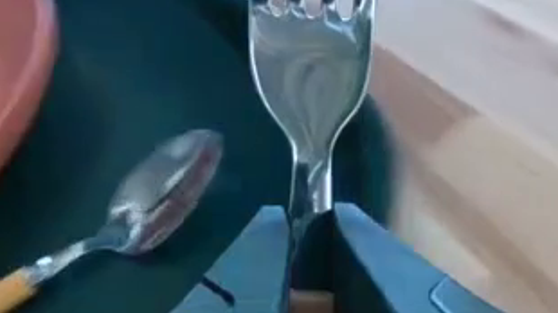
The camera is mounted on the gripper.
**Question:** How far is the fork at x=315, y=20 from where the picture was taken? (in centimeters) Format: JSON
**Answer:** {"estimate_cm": 11.1}

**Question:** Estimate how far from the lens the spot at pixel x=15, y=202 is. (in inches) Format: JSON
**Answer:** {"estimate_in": 11.4}

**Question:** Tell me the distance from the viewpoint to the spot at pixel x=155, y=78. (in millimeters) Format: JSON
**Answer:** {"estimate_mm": 307}

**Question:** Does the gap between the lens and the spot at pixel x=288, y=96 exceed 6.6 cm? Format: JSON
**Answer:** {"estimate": true}

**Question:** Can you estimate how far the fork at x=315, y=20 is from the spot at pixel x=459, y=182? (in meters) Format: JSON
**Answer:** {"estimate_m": 0.127}

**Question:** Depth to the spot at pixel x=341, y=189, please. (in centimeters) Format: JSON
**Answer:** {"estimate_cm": 22.5}

